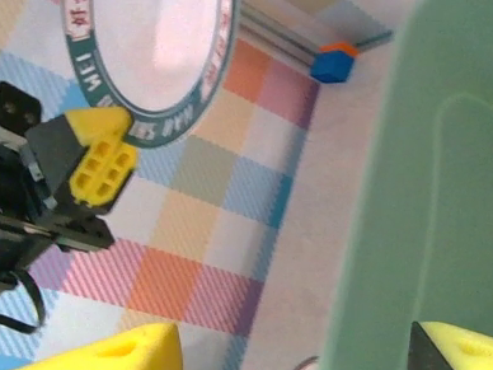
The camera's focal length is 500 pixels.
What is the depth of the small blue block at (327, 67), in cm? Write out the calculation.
Physical size ≈ 6.6 cm
Endpoints: (311, 67), (352, 67)
Apparent size = 352 − 311 = 41 px
Depth = focal length × physical size ÷ apparent size = 500 × 6.6 ÷ 41 = 80.5 cm
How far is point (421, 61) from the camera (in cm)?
32.1
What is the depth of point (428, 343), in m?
0.081
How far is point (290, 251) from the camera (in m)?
0.697
